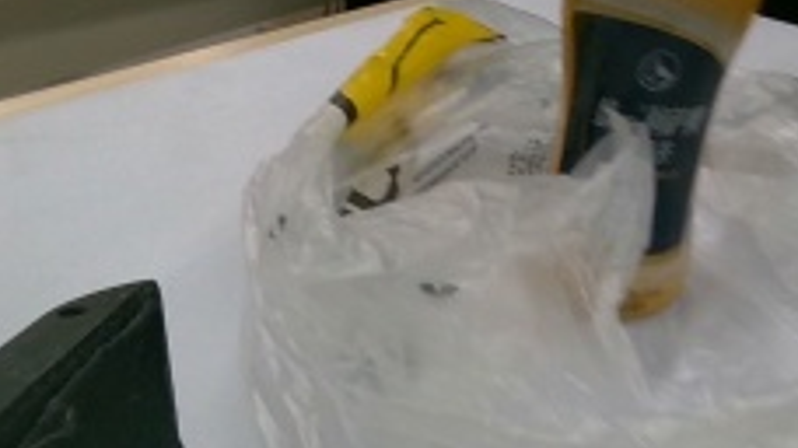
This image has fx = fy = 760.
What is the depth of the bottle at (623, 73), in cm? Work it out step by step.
Real span ≈ 5.0 cm
Edge pixels: (560, 69), (721, 81)
Span in the image = √((721 - 560)² + (81 - 69)²) = 161 px
Depth = focal length × real span / span in the image = 760 × 5.0 / 161 = 23.6 cm
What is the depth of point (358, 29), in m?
0.542
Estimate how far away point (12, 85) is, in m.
1.463
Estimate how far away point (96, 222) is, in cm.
32.8
